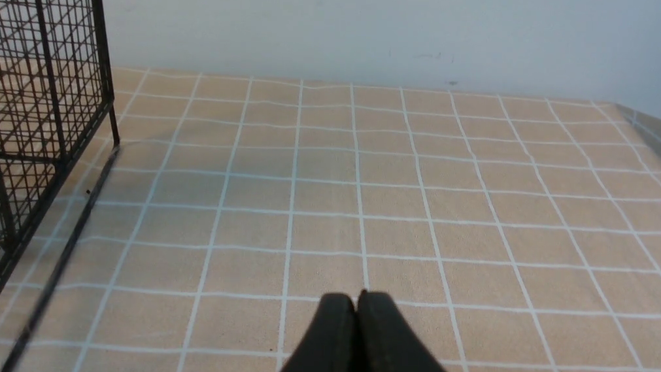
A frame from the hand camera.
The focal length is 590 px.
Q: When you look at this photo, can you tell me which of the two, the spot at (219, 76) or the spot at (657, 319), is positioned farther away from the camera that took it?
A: the spot at (219, 76)
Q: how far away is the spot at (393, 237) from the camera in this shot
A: 43.8 centimetres
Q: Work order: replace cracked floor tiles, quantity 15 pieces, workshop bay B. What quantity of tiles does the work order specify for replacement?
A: The work order specifies 15 pieces.
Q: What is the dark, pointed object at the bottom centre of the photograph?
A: The robot's gripper
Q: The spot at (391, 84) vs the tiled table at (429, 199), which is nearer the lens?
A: the tiled table at (429, 199)
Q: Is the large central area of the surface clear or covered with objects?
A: Clear of objects
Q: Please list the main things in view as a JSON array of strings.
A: ["tiled surface", "black wire mesh object", "thin dark rod", "dark gripper", "pale wall"]
